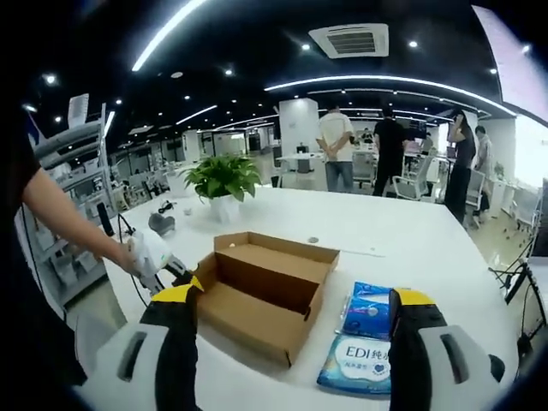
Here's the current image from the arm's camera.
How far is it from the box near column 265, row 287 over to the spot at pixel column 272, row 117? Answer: roughly 6.293m
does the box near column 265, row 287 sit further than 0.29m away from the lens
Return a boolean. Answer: true
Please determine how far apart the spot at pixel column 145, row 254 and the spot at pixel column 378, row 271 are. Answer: roughly 0.533m
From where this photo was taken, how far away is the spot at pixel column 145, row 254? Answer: roughly 0.203m
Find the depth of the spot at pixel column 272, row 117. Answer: roughly 5.680m
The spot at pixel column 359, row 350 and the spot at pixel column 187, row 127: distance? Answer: roughly 7.193m
